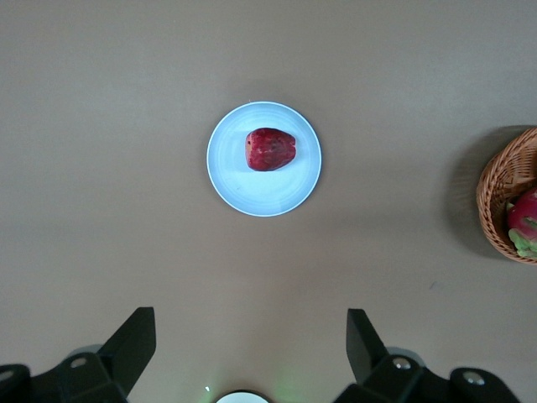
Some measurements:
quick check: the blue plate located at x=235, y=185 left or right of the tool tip Should be left.
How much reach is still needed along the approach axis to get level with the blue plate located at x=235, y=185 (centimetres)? About 44cm.
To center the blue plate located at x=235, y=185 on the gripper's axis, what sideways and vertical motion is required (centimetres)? Shift 6cm to the left and 6cm up.
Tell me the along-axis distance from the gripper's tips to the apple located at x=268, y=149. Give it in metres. Roughly 0.36m ahead of the tips.
